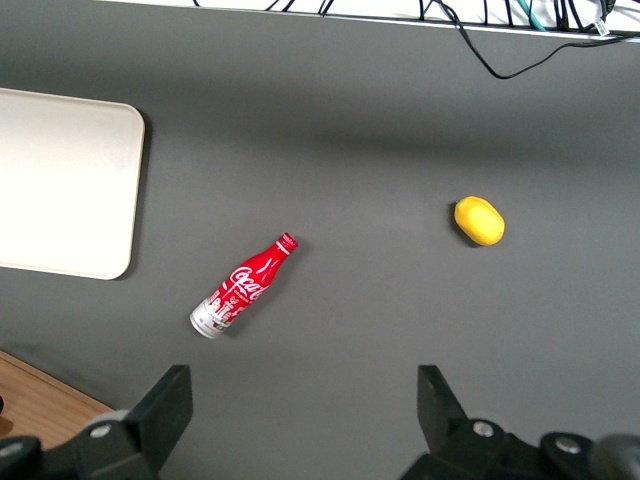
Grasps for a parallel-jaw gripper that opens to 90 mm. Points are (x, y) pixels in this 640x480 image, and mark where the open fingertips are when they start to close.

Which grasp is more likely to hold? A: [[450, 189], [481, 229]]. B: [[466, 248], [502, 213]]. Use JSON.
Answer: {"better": "B", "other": "finger_hits_object"}

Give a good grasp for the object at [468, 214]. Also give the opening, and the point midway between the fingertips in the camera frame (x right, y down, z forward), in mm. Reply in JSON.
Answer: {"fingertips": [[453, 238], [492, 196]], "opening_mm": 87, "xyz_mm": [227, -35, 590]}

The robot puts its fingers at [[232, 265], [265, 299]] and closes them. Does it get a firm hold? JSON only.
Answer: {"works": true}

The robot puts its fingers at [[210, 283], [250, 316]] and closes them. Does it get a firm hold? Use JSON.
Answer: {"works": true}

